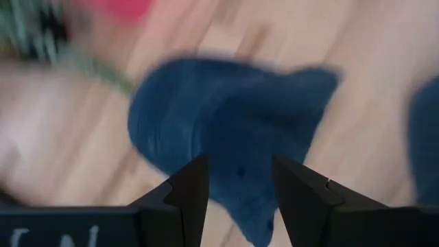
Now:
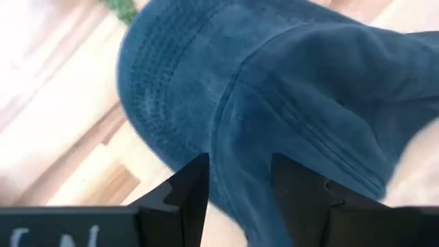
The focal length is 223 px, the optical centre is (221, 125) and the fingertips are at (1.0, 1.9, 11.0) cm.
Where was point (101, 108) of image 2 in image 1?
[122, 151]
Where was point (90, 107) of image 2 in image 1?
[115, 152]
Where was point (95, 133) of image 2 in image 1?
[124, 168]
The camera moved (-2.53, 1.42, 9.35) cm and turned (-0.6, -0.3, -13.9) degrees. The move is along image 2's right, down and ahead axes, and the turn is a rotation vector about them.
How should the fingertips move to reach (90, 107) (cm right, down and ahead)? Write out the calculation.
In image 1: (115, 152)
Lens distortion: small
With the camera's turn undone = (115, 152) rotated by (0.6, 0.3, 13.9) degrees = (113, 124)
Shift in x = 113 - 90 = 23 px
Pixels from centre = 113 - 221 = -108 px
Depth = (focal length · move right - pixels from centre · move ahead) / shift = (223 · (-2.53) - (-108) · 9.35) / 23 = (-564.19 - (-1009.8)) / 23 = 445.61 / 23 = 19.4 cm
Right of the camera = (x - centre x) · depth / focal length = (90 - 221) · 19.4 / 223 = -11.4 cm
Down from the camera = (y - centre y) · depth / focal length = (107 - 125) · 19.4 / 223 = -1.6 cm
From the fingertips = (right, down, depth) - fingertips = (-11.4, -1.6, 19.4) - (1.0, 1.9, 11.0) = (-12.4, -3.5, 8.4) cm
Would closing now pinch that exact spot? no
